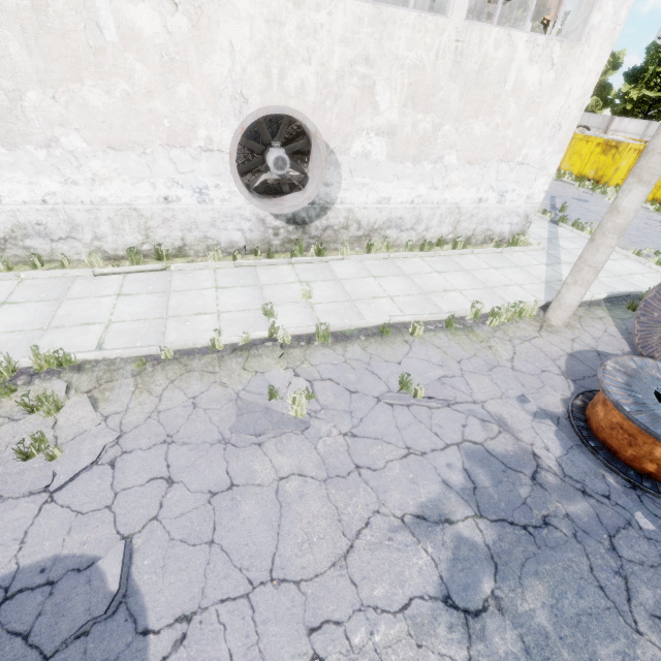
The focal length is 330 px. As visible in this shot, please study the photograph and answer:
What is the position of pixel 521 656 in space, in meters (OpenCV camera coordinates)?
(1.78, 3.04, 3.09)

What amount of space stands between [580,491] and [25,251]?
1153 centimetres

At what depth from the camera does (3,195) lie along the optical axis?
22.5ft

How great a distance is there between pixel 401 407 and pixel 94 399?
4.69m

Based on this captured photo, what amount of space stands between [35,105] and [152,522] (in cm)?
769

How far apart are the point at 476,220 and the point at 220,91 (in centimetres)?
823

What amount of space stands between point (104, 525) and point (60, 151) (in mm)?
7185

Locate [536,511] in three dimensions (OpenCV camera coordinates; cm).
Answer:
(261, 230, 419)

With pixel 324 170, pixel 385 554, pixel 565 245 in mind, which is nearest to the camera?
pixel 385 554

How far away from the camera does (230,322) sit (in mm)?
6695

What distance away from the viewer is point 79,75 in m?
6.13

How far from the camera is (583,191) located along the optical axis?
19938 millimetres

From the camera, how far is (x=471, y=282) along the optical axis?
9109 mm

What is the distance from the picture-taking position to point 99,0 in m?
5.66

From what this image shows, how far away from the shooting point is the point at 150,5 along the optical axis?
5.87m

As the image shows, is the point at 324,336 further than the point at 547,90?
No

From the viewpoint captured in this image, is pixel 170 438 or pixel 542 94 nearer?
pixel 170 438

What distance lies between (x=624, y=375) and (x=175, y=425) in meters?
6.80

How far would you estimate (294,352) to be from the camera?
6.16 m

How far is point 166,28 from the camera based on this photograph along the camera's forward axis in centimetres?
610

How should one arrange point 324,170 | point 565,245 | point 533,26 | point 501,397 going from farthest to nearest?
point 533,26 > point 565,245 > point 324,170 > point 501,397

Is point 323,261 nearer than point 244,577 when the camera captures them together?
No

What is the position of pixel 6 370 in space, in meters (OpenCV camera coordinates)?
(-4.95, 0.61, 5.05)
